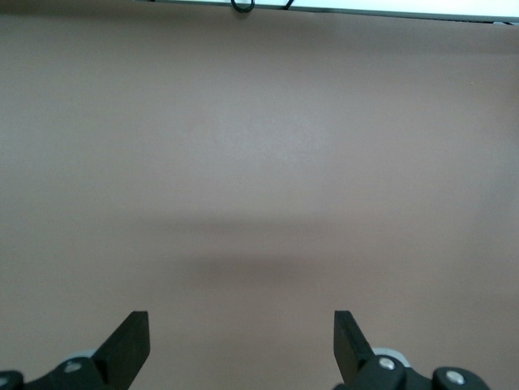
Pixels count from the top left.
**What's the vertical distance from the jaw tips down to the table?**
390 millimetres

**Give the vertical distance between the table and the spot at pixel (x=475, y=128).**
0 millimetres

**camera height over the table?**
550 millimetres

